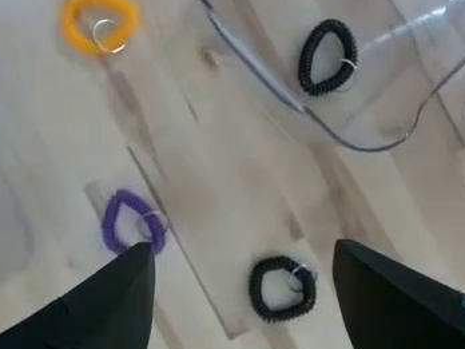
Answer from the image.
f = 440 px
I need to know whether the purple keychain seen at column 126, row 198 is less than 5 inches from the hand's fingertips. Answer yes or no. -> No.
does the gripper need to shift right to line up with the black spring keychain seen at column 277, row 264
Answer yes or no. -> Yes.
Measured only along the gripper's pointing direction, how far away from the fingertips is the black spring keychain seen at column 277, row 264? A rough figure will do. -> Roughly 0.19 metres.
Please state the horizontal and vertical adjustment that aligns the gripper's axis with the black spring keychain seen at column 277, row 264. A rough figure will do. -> 0.04 metres to the right, 0.11 metres down.
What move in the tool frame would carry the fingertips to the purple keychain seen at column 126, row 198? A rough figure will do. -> 0.07 metres to the left, 0.06 metres down, 0.21 metres forward.
